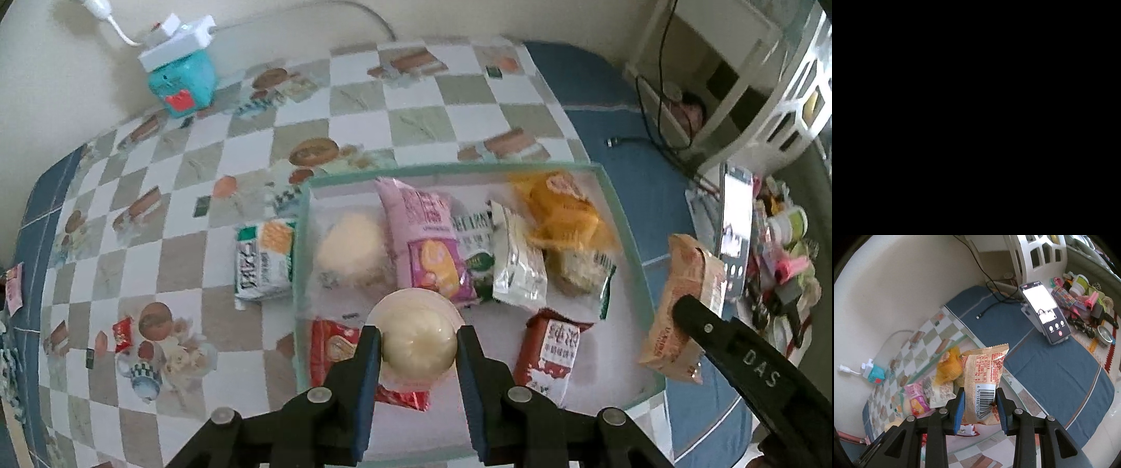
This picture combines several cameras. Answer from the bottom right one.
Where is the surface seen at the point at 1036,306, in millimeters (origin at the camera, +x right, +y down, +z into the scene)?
(133, -128, 209)

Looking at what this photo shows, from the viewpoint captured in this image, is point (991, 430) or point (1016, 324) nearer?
point (991, 430)

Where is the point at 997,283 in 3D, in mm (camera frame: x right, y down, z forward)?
(78, -337, 385)

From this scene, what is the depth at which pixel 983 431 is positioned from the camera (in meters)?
0.20

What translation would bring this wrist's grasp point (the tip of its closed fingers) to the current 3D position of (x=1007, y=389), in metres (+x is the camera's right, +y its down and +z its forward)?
(0.055, 0.020, 0.083)

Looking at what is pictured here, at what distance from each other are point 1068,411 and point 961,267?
620 millimetres

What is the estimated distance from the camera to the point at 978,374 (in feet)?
0.36

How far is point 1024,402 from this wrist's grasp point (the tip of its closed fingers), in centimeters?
11.9

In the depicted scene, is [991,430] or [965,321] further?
[965,321]

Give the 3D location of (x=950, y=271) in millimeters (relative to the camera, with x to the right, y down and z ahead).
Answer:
(-125, -392, 348)

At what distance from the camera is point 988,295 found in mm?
370

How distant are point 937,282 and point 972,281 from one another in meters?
0.18

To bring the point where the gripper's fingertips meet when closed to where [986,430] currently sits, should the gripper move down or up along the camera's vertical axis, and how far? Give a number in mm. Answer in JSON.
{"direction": "down", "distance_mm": 105}

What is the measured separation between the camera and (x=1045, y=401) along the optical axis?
7.16 inches

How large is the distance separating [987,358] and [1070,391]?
0.652 ft

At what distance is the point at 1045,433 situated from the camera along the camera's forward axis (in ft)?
0.18

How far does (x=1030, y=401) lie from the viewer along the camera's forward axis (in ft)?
0.63

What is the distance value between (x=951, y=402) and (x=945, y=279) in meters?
0.50

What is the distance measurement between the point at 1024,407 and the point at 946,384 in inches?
6.58

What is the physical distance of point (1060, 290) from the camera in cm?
20.9

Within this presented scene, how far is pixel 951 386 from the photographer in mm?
235

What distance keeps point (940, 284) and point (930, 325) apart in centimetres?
19.3

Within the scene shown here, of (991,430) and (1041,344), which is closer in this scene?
(991,430)

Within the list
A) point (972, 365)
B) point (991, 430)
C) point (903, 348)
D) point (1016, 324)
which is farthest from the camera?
point (903, 348)

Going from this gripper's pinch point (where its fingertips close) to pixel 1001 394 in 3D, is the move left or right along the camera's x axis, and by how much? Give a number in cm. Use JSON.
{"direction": "right", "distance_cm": 2.0}

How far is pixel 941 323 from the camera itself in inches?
15.25

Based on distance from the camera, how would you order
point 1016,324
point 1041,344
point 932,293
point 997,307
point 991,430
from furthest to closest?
point 932,293
point 997,307
point 1016,324
point 1041,344
point 991,430
